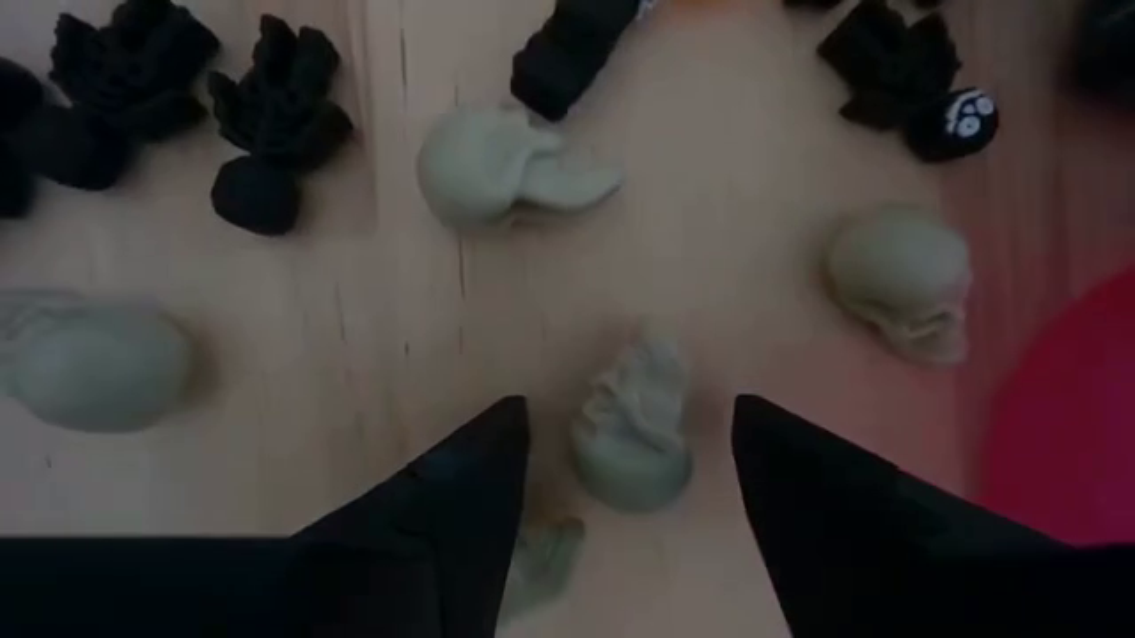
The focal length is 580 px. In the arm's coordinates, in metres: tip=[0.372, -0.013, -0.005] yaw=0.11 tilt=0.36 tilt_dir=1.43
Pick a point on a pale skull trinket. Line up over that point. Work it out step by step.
Pale skull trinket: pixel (634, 431)
Going straight down, the gripper lands at: (628, 421)
Offset right in the picture ~ -0.001 m
Offset up in the picture ~ 0.000 m
Picture right, in the arm's axes = (cos(yaw), sin(yaw)) = (cos(0.11), sin(0.11)) = (0.994, 0.110)
Picture up, in the arm's axes = (-sin(yaw), cos(yaw)) = (-0.110, 0.994)
Move = offset right * picture right + offset up * picture up = -0.001 * (0.994, 0.110) + 0.000 * (-0.110, 0.994) = (-0.001, 0.000) m
Goal = tip + move = (0.372, -0.013) + (-0.001, 0.000) = (0.371, -0.013) m
Distance to move = sqrt((-0.001)**2 + 0.000**2) = 0.001 m
Lined up to begin with (within 0.02 m)? 0.001 < 0.02, so yes
